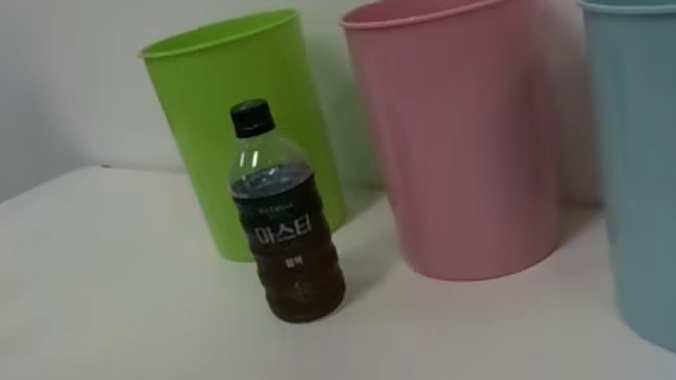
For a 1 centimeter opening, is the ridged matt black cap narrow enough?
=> no
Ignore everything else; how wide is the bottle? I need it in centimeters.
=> 6 centimeters
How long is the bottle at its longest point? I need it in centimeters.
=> 18 centimeters
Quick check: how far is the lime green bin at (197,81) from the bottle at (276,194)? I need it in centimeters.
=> 16 centimeters
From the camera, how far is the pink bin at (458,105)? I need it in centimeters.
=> 48 centimeters
